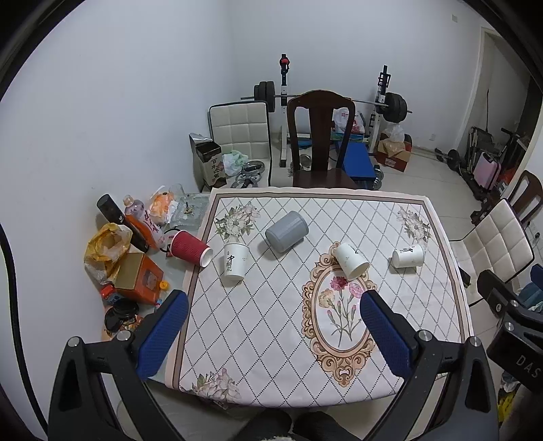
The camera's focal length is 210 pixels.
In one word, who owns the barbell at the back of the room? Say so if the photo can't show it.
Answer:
Unknown
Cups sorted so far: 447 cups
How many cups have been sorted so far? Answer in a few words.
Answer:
447 cups
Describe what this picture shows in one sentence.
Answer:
A table with a white patterned cloth has several cups lying and standing on it, with clutter at its left side, chairs around it, a barbell on a rack behind it, and black gripper parts in the foreground.
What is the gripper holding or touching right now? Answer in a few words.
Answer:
Nothing
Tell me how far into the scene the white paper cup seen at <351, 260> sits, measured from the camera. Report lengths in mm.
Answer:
500
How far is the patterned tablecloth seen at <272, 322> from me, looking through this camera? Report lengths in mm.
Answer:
479
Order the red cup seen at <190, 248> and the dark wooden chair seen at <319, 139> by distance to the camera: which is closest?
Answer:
red cup
